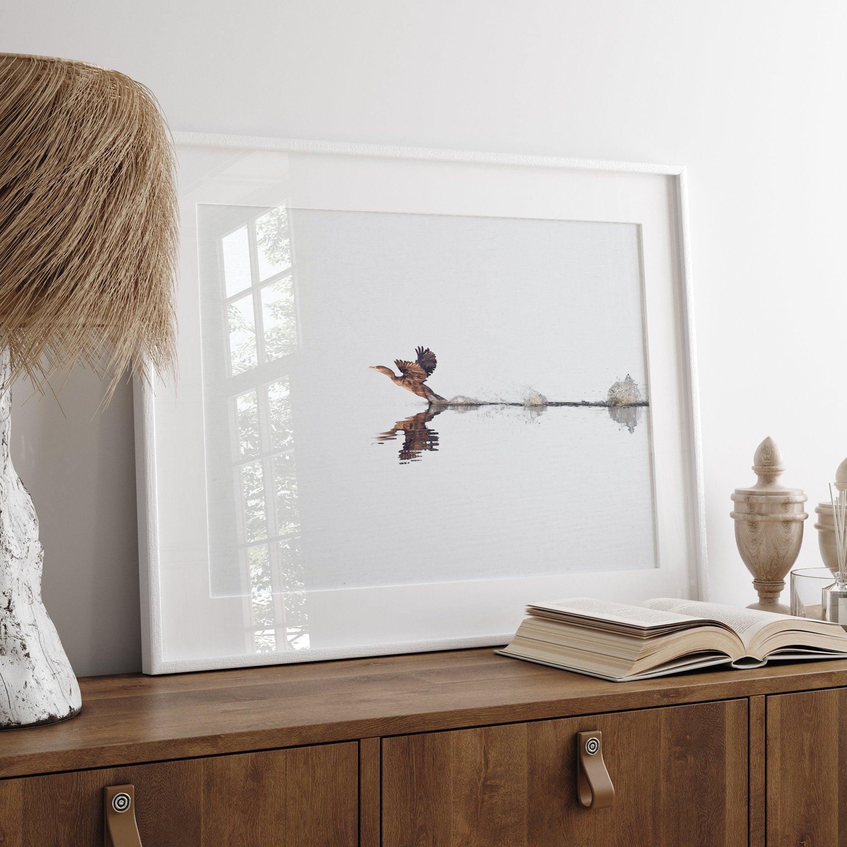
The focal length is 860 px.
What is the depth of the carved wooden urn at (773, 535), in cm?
138.1
